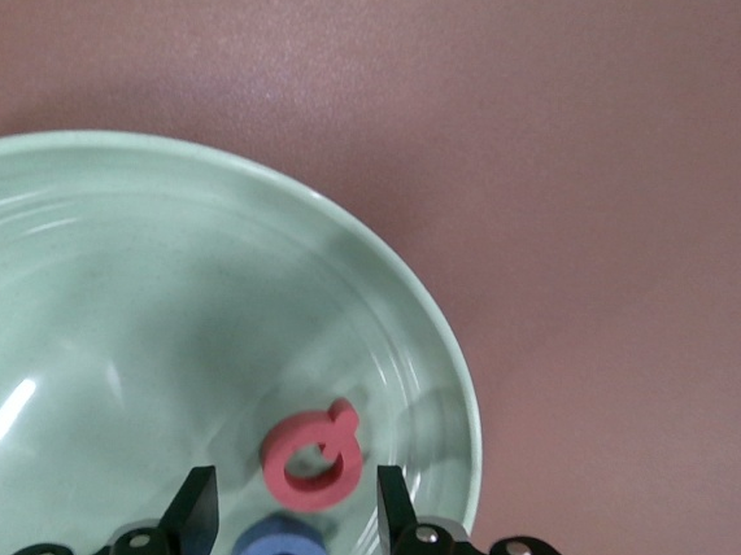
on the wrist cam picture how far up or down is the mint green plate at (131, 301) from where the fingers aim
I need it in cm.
up 6.3 centimetres
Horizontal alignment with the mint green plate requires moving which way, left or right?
left
